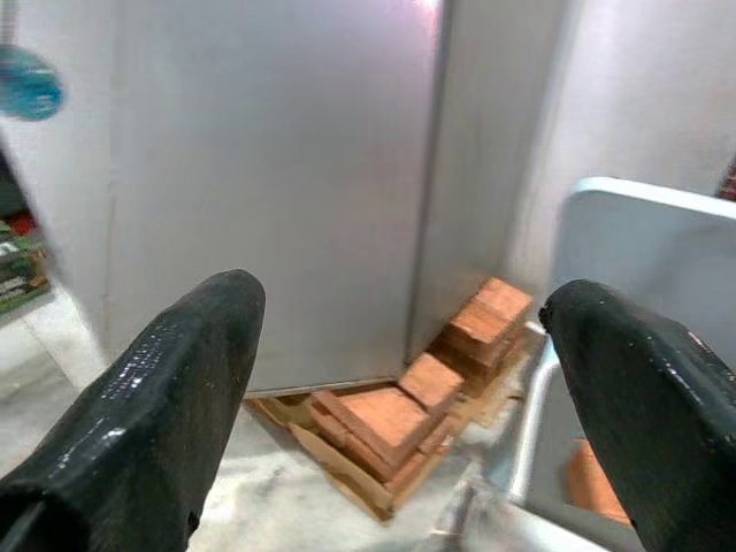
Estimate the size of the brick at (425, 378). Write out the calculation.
Real size: about 9.4 cm
Opposite edges: (410, 366), (452, 400)
Size in the image = sqrt((452 - 410)^2 + (400 - 366)^2) = 54 px
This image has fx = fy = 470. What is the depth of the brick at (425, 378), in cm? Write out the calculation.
Depth = focal length * real size / size in the image = 470 * 9.4 / 54 = 81.8 cm
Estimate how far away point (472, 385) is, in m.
0.977
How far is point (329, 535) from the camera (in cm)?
79.7
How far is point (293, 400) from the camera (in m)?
1.001
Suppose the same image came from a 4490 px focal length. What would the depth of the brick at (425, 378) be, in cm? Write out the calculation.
Depth = focal length * real size / size in the image = 4490 * 9.4 / 54 = 781.6 cm
